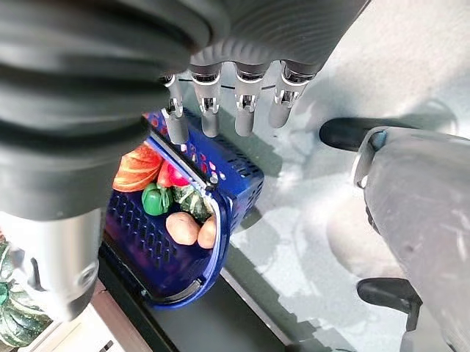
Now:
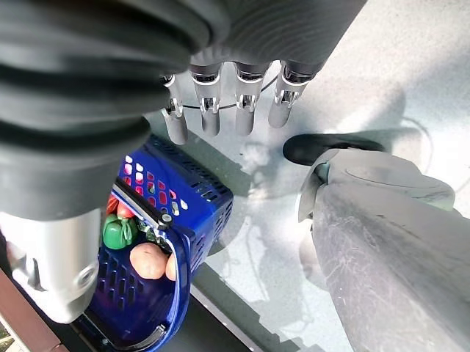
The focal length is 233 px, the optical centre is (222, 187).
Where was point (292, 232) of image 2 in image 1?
[320, 216]
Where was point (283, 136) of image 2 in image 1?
[320, 118]
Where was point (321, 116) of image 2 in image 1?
[363, 99]
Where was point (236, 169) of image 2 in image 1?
[269, 151]
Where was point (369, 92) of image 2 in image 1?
[416, 76]
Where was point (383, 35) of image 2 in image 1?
[435, 19]
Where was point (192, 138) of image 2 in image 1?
[228, 118]
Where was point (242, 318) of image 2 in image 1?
[262, 296]
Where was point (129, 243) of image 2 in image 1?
[165, 211]
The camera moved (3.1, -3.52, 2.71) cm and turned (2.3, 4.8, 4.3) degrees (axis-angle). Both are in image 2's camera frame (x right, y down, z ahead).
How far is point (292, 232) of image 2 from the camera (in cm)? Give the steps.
Same point in image 1: (320, 216)
Lens distortion: small
Without the rotation = (320, 216) rotated by (-2.3, -4.8, -4.3) degrees = (300, 218)
Disparity in y = 218 - 232 = -14 px
Pixels from centre = 218 - 187 = 31 px
Depth = (focal length * move down - pixels from centre * move ahead) / disparity = (233 * (-3.52) - 31 * 2.71) / (-14) = (-820.16 - 84.01) / (-14) = -904.17 / (-14) = 64.6 cm
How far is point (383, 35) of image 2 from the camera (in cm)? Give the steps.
Same point in image 1: (435, 19)
Lens distortion: small
Without the rotation = (435, 19) rotated by (-2.3, -4.8, -4.3) degrees = (385, 30)
Disparity in y = 30 - 35 = -5 px, too small to triangulate
Estimated depth ~ 47.0 cm
